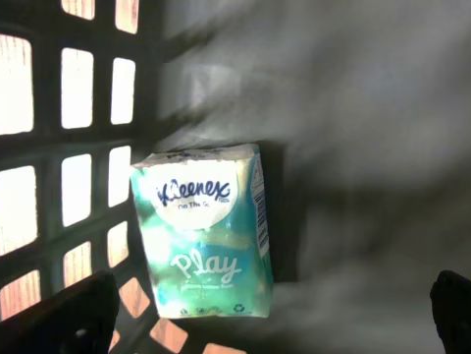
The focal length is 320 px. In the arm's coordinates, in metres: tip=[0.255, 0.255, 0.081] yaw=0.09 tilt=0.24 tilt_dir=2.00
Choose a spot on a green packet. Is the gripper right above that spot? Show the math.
Green packet: at (198, 192)
Where the gripper would land: (281, 216)
Error right in the picture ~ -0.031 m
Error up in the picture ~ 0.020 m
Picture right, in the arm's axes = (cos(yaw), sin(yaw)) = (cos(0.09), sin(0.09)) = (0.996, 0.090)
Picture up, in the arm's axes = (-sin(yaw), cos(yaw)) = (-0.090, 0.996)
Move = error right * picture right + error up * picture up = -0.031 * (0.996, 0.090) + 0.020 * (-0.090, 0.996) = (-0.033, 0.017) m
Goal = tip + move = (0.255, 0.255) + (-0.033, 0.017) = (0.222, 0.272) m
Length of the move = sqrt((-0.033)**2 + 0.017**2) = 0.037 m
Lined up (within 0.02 m)? 0.037 >= 0.02, so no
